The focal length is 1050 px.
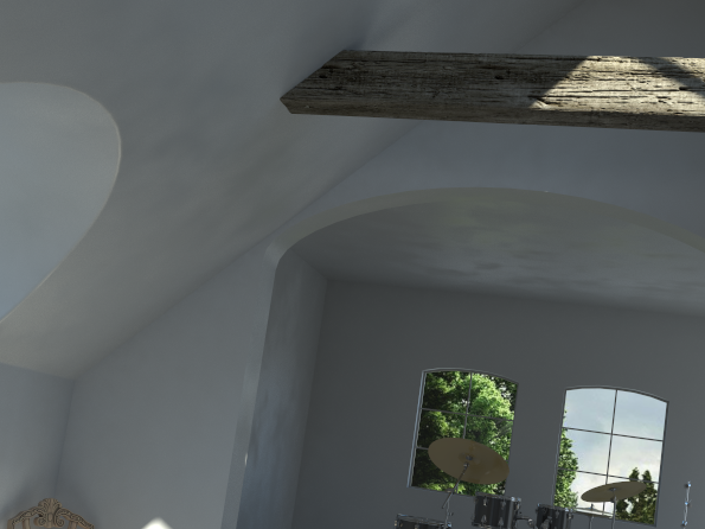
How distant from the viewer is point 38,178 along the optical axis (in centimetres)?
446

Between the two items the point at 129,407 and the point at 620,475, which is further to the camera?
the point at 620,475

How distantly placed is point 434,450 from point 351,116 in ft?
11.8

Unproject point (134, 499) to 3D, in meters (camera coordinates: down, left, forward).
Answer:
(1.30, 1.20, 5.69)

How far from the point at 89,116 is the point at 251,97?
77 cm

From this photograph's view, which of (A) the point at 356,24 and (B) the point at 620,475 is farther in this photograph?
(B) the point at 620,475

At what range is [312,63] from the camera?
455cm

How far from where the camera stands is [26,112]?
4036 millimetres

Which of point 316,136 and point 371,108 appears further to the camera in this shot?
point 316,136

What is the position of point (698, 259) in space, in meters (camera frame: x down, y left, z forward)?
(-0.03, -2.53, 8.03)

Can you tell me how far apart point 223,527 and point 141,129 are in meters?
2.43

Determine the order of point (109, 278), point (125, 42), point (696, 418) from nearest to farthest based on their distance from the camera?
point (125, 42) → point (109, 278) → point (696, 418)

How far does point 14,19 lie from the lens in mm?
3205

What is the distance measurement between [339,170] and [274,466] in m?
4.91

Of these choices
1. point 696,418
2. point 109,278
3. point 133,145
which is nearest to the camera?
point 133,145

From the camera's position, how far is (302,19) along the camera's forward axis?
4.21 metres

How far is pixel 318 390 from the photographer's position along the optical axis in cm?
1091

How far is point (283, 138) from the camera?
4966 mm

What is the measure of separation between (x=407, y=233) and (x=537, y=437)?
302 cm

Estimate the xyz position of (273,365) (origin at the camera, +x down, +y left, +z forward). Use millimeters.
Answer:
(927, 726, 9569)

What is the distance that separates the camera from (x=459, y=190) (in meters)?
5.73

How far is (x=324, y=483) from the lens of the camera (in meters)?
10.7

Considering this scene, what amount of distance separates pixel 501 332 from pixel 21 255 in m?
6.69
